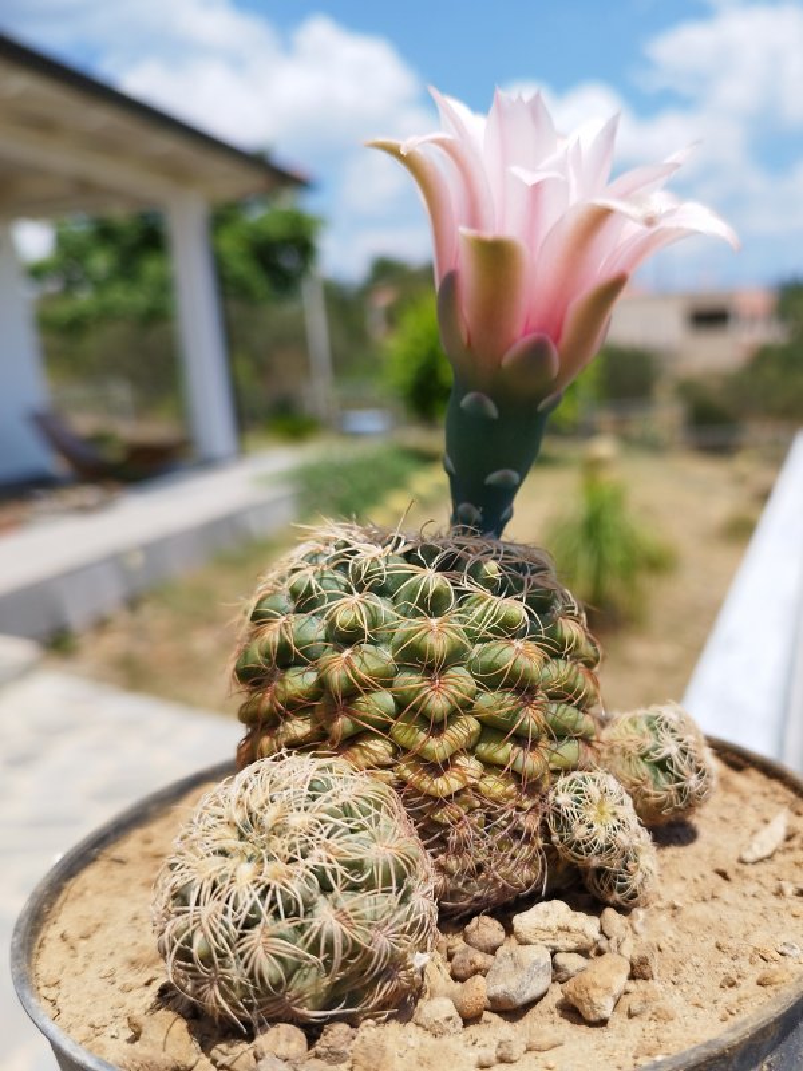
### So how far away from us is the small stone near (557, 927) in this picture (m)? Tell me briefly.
Estimated at 0.225 meters.

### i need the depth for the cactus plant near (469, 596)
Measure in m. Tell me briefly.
0.230 meters or so.

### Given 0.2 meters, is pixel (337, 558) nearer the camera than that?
no

